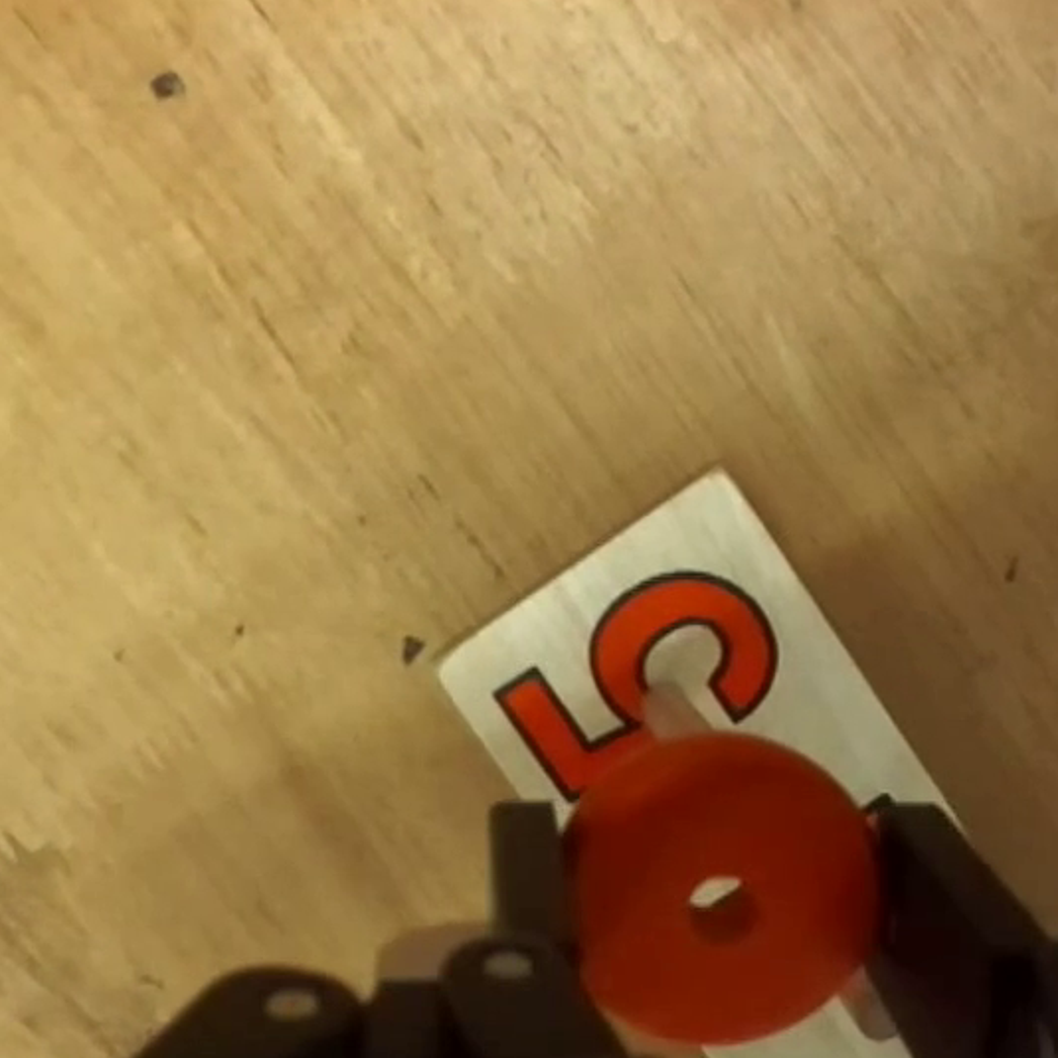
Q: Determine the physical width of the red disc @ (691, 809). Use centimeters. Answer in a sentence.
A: The red disc @ (691, 809) measures 3.7 centimetres across.
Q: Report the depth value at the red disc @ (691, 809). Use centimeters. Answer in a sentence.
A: Measured from the camera, the red disc @ (691, 809) is 15.8 centimetres away.
